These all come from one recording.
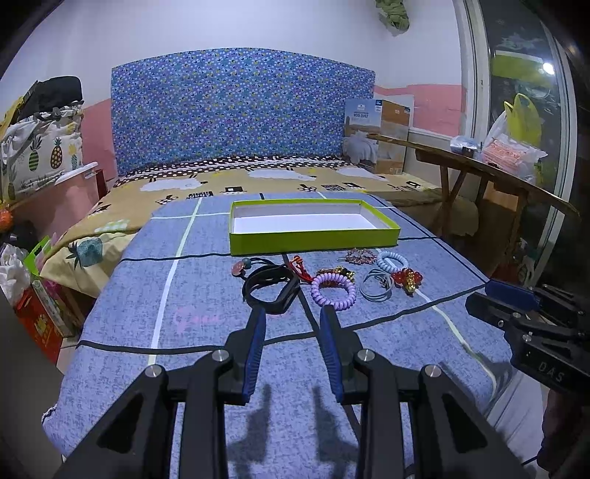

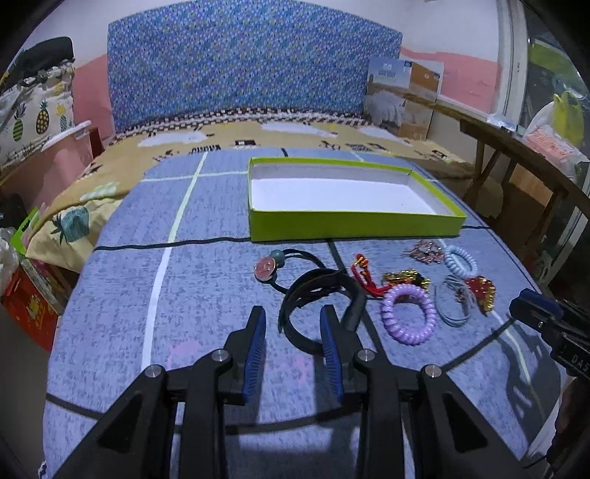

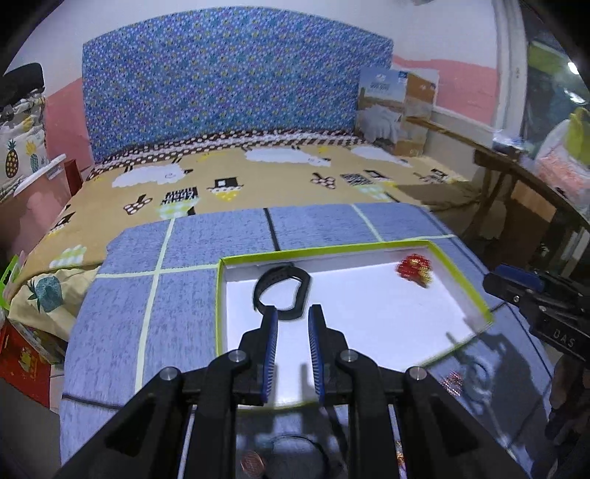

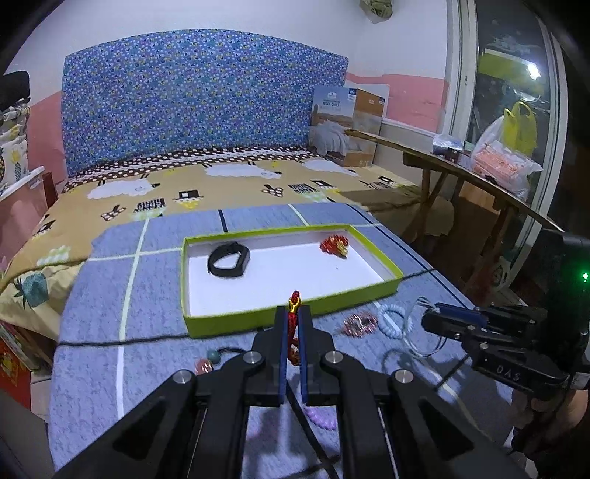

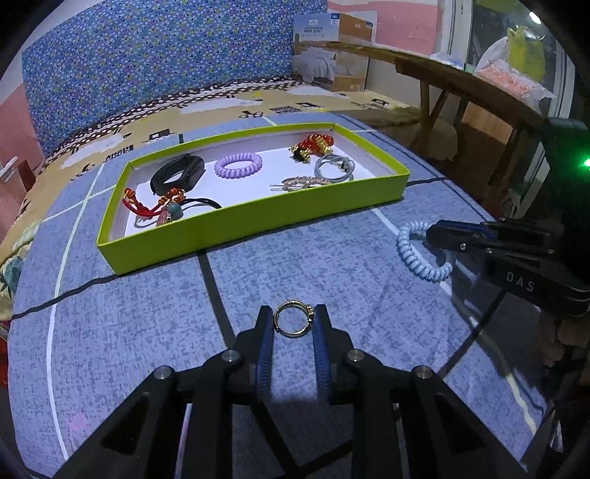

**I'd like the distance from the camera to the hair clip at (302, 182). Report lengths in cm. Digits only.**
21

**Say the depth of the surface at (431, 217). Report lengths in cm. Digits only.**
20

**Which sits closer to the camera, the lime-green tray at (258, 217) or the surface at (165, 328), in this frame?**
surface at (165, 328)

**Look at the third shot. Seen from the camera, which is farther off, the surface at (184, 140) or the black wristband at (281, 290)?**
surface at (184, 140)

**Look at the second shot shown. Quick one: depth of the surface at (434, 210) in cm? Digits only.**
30

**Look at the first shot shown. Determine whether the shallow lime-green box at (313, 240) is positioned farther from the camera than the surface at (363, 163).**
No

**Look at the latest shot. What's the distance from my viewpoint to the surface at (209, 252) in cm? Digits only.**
16

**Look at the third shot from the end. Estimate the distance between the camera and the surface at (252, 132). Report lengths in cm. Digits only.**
116

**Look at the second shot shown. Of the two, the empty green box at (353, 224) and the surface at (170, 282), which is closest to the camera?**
surface at (170, 282)

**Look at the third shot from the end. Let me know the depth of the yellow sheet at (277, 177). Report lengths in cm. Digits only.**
69

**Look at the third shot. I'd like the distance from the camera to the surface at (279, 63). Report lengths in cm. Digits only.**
95

